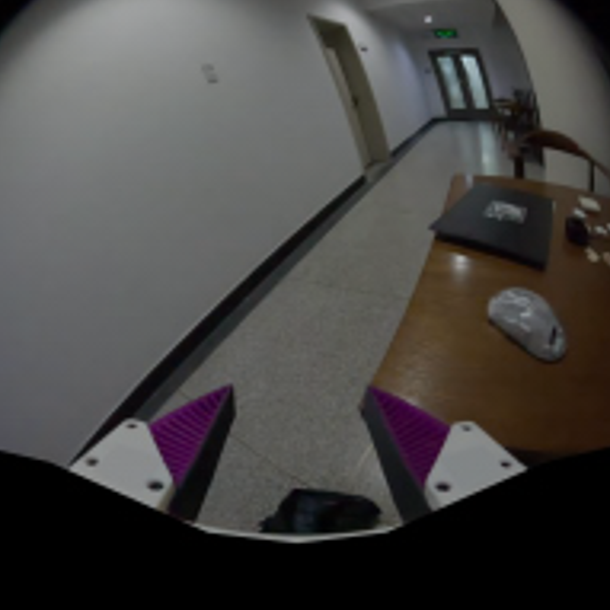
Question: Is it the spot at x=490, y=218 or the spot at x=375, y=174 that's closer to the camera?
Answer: spot at x=490, y=218

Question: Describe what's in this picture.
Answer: A gripper with purple ridged fingers is in a corridor next to a brown wooden table with a grey mouse and a flat black object on it, with doors further down the hall.

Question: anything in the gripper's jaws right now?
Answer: No, the jaws are open and not holding anything.

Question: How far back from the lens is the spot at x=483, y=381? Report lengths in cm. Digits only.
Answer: 24.1

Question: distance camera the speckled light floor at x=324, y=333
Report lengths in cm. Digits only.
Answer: 147.6

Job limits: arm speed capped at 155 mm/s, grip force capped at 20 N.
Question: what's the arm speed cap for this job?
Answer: 155 mm/s

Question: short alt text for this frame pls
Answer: Open gripper beside a table in a hallway

